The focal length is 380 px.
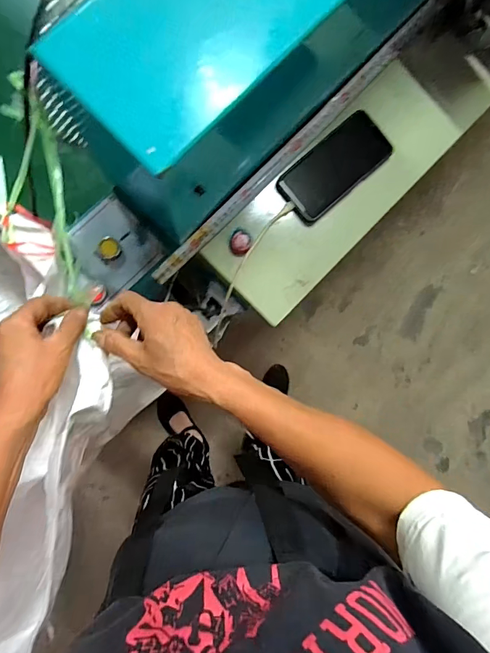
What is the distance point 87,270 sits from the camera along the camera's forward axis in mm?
509

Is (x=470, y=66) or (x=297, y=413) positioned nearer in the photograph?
(x=297, y=413)

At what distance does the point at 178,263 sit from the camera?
0.516m

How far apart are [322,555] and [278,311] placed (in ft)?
0.969

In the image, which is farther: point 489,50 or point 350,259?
point 350,259

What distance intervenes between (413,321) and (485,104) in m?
0.902

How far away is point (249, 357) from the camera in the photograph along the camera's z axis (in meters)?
1.271

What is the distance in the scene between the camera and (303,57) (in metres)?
0.521

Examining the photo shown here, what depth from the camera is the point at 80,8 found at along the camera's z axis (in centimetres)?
26.6

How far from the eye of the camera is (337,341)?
1.356 metres

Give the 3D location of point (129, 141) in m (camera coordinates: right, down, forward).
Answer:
(-0.085, -0.136, 0.283)

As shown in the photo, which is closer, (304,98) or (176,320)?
(176,320)

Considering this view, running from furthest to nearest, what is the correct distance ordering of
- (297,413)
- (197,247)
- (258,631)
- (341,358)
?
(341,358) > (197,247) > (297,413) > (258,631)

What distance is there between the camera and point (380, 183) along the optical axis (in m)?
0.545

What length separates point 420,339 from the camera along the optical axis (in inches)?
53.65

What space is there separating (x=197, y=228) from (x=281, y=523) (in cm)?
36.9

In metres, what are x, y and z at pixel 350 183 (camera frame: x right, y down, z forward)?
(0.146, -0.198, 0.533)

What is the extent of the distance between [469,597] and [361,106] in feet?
1.832

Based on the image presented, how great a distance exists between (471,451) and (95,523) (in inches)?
52.46

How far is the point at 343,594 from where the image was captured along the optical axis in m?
0.229

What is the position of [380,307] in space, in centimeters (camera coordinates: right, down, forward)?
(48.4, -6.9, 137.1)

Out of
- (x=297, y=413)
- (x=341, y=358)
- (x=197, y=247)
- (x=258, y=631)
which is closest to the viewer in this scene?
(x=258, y=631)

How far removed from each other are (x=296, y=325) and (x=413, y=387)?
1.569 feet
